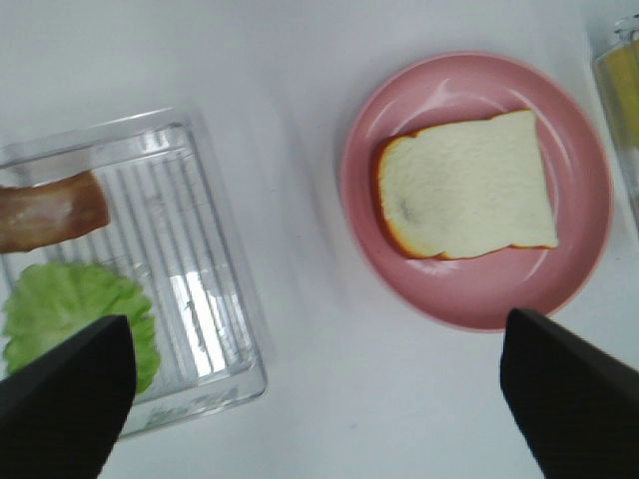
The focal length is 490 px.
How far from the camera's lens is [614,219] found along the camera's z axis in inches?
16.05

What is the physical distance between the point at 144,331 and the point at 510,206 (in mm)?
282

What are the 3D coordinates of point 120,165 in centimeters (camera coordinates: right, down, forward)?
(-14.2, -3.8, 35.7)

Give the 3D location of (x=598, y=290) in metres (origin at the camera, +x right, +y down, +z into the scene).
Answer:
(0.228, 0.059, 0.403)

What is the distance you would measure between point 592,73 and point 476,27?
0.106 metres

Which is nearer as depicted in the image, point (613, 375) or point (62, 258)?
point (613, 375)

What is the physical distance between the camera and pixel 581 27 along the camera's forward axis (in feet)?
1.347

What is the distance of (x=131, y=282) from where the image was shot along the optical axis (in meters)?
0.352

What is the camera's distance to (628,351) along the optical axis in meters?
0.404

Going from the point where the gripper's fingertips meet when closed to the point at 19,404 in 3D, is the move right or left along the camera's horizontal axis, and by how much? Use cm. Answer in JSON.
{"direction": "left", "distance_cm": 4.7}

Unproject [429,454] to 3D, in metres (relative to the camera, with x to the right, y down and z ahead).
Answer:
(0.086, 0.181, 0.380)

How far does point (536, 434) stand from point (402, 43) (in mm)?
337

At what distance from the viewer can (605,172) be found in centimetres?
37.6

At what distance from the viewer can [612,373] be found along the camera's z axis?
8.8 centimetres

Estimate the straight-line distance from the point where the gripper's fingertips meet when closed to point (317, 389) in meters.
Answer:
0.268

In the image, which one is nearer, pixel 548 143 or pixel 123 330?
pixel 123 330

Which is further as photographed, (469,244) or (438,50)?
(438,50)

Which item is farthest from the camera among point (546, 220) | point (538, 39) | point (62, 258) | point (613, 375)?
point (538, 39)

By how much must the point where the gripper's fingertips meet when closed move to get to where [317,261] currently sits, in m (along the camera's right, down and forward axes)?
(0.000, 0.002, 0.253)

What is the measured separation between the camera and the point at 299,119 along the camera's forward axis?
37.6 centimetres

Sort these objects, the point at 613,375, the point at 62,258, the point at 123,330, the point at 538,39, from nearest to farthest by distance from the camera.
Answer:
the point at 613,375 < the point at 123,330 < the point at 62,258 < the point at 538,39

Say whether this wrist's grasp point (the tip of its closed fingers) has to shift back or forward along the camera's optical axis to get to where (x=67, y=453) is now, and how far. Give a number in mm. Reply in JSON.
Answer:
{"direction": "back", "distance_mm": 30}

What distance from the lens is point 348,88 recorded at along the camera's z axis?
0.382 metres

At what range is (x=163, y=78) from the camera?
1.192 feet

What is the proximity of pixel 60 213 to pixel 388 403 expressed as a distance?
276mm

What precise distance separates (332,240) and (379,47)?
15.6 cm

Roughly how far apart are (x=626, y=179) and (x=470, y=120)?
144mm
